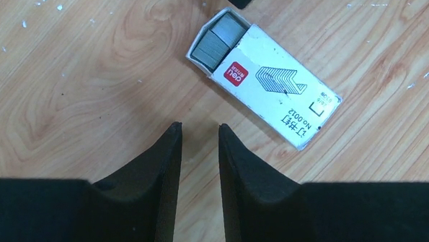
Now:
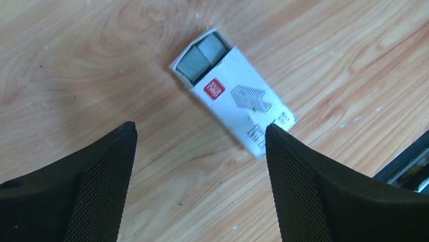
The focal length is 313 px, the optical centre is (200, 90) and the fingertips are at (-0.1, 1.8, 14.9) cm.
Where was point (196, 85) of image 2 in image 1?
[215, 72]
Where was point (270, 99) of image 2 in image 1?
[304, 78]
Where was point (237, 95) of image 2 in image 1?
[264, 78]
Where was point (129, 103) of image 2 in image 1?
[154, 113]
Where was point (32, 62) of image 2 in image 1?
[54, 92]
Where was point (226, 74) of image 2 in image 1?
[247, 55]
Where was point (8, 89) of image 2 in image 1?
[38, 122]
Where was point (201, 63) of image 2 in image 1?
[218, 48]
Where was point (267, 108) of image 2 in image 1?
[302, 90]
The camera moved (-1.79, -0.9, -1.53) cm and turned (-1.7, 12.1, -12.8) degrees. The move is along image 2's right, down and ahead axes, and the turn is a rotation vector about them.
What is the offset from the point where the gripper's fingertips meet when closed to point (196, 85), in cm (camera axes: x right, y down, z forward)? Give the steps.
Same point in image 1: (215, 72)
Lens distortion: small
Corrected for the turn = (215, 72) rotated by (1.7, -12.1, 12.8) degrees = (154, 59)
Parallax in x = 154 - 196 = -42 px
Pixels from centre = 154 - 200 = -46 px
Depth = (focal length * move right - pixels from centre * move ahead) / parallax = (313 * (-1.79) - (-46) * (-1.53)) / (-42) = (-560.27 - 70.38) / (-42) = -630.65 / (-42) = 15.0 cm
Right of the camera = (x - centre x) * depth / focal length = (196 - 200) * 15.0 / 313 = -0.2 cm
Down from the camera = (y - centre y) * depth / focal length = (85 - 90) * 15.0 / 313 = -0.2 cm
Offset = (right, down, depth) - fingertips = (-0.2, -0.2, 15.0) - (-0.1, 1.8, 14.9) = (-0.1, -2.0, 0.1) cm
Between the fingers? no
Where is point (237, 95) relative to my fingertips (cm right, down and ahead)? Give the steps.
Same point in image 1: (264, 78)
Lens distortion: small
Corrected for the turn = (264, 78) rotated by (1.7, -12.1, 12.8) degrees = (200, 76)
Parallax in x = 200 - 237 = -37 px
Pixels from centre = 200 - 200 = 0 px
Depth = (focal length * move right - pixels from centre * move ahead) / parallax = (313 * (-1.79) - 0 * (-1.53)) / (-37) = (-560.27 - 0) / (-37) = -560.27 / (-37) = 15.1 cm
Right of the camera = (x - centre x) * depth / focal length = (237 - 200) * 15.1 / 313 = 1.8 cm
Down from the camera = (y - centre y) * depth / focal length = (95 - 90) * 15.1 / 313 = 0.2 cm
Offset = (right, down, depth) - fingertips = (1.8, 0.2, 15.1) - (-0.1, 1.8, 14.9) = (1.9, -1.6, 0.2) cm
Between the fingers? maybe
